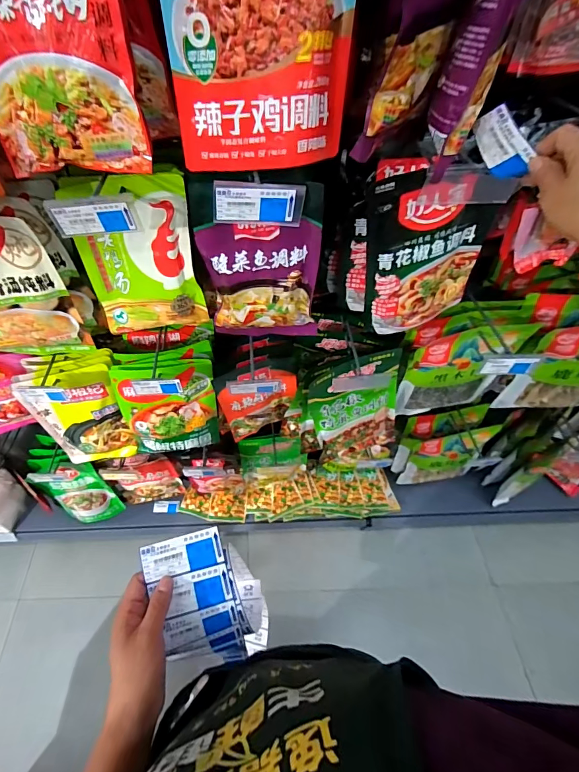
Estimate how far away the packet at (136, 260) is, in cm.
59.8
